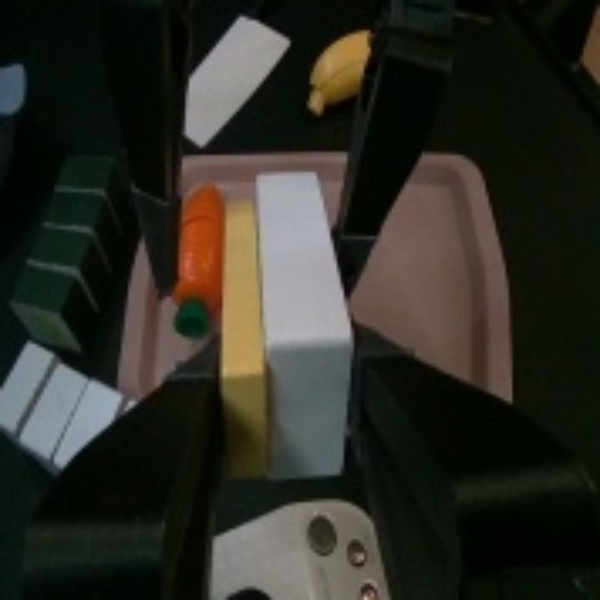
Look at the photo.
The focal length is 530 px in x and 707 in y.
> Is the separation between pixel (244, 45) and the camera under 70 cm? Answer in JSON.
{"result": true}
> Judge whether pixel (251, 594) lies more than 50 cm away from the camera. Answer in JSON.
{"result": false}
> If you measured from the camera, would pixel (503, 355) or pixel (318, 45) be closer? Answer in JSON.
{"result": "pixel (503, 355)"}
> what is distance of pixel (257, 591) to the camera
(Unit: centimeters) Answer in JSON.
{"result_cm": 23.0}
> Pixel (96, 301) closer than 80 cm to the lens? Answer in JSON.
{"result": true}
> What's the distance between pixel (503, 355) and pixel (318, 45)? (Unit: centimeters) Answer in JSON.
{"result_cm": 23.1}
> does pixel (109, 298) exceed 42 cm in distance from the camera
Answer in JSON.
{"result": false}
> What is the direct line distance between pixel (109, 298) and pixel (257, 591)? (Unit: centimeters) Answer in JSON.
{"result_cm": 17.0}
